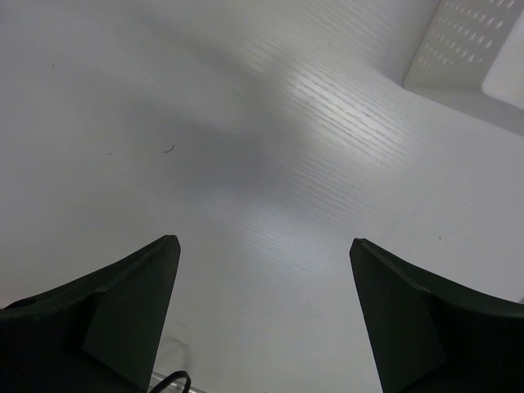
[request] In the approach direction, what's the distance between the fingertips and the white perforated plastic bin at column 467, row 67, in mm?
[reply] 81 millimetres
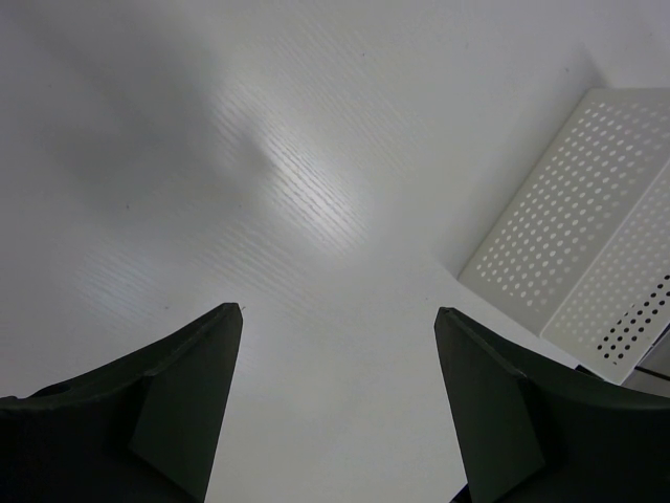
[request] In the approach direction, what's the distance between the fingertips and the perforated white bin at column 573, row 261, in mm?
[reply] 103 millimetres
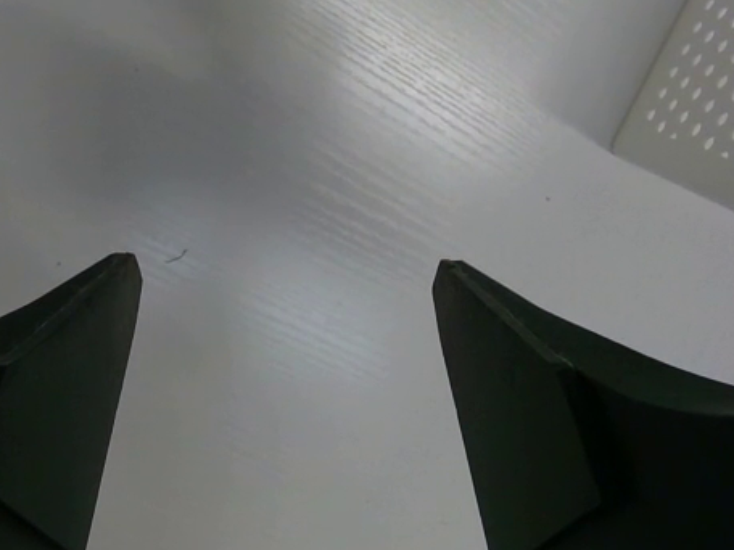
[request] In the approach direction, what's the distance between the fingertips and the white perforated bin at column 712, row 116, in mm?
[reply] 78 millimetres
